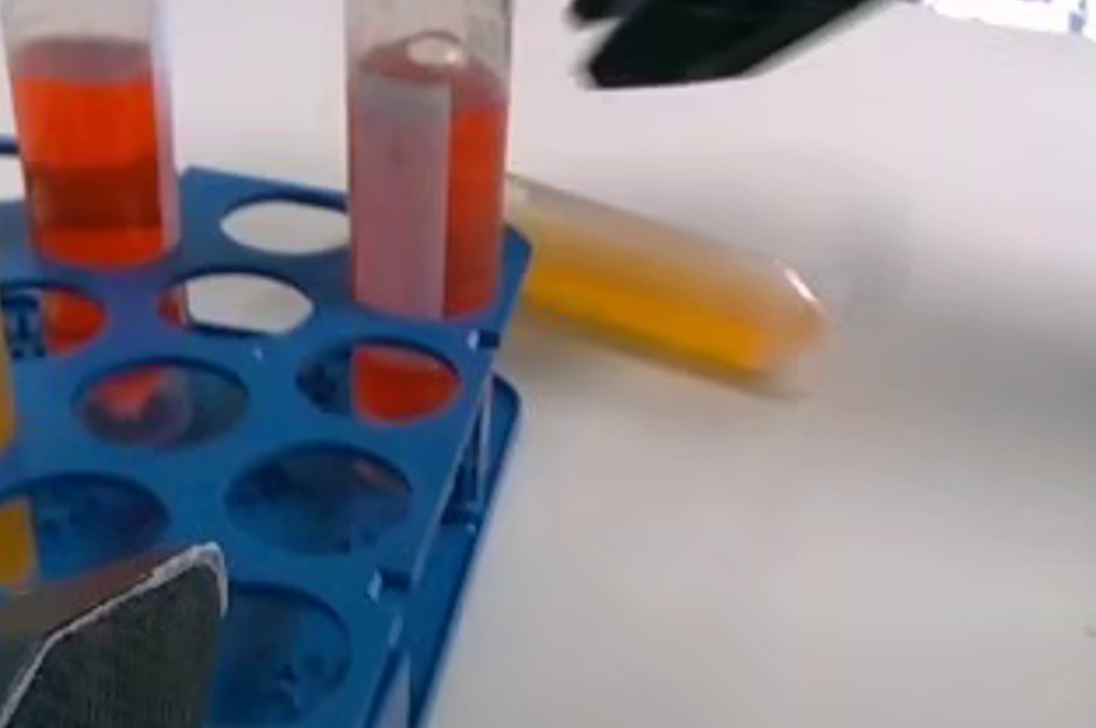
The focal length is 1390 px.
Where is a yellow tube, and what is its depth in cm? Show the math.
Pixel: (632, 278)
Edges: (637, 345), (675, 228)
Apparent span = √((675 − 637)² + (345 − 228)²) = 123 px
Physical span ≈ 2.9 cm
Distance from the camera = focal length × physical span ÷ apparent span = 1390 × 2.9 ÷ 123 = 32.8 cm
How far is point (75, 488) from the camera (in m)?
0.209
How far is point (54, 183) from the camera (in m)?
0.251
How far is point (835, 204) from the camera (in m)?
0.424
